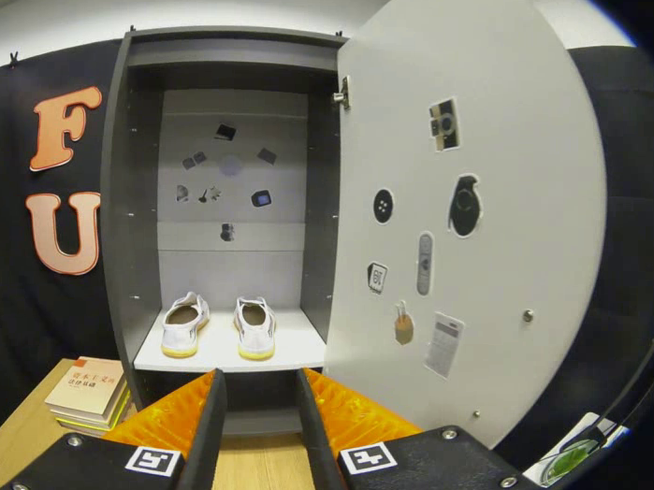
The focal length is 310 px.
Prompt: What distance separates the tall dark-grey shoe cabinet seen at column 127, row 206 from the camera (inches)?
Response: About 15.8 inches from the camera.

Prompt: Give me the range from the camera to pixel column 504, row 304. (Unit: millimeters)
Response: Estimated at 178 millimeters.

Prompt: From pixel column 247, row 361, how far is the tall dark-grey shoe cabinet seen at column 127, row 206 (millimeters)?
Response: They're about 354 millimeters apart.

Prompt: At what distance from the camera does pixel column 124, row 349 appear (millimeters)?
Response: 367 millimeters.

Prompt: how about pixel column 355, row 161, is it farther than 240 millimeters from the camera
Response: Yes

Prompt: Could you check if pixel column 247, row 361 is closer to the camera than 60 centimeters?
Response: Yes

